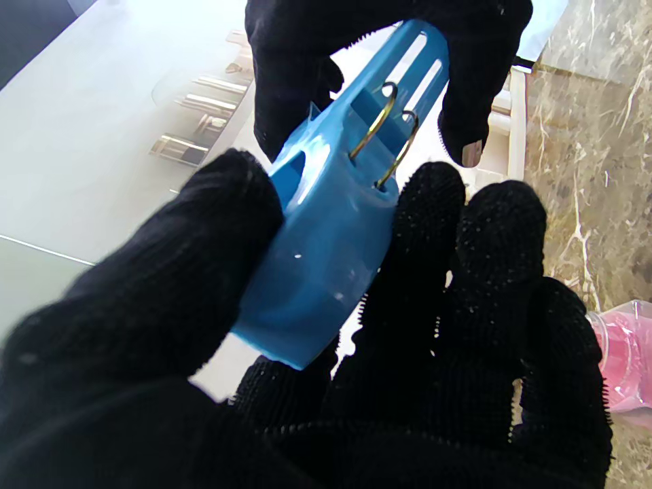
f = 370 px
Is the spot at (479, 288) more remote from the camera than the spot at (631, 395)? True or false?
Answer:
false
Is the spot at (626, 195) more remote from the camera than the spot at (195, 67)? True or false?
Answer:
false
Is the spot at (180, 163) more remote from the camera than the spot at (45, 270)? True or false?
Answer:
true
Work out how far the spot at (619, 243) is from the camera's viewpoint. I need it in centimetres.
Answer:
37.0
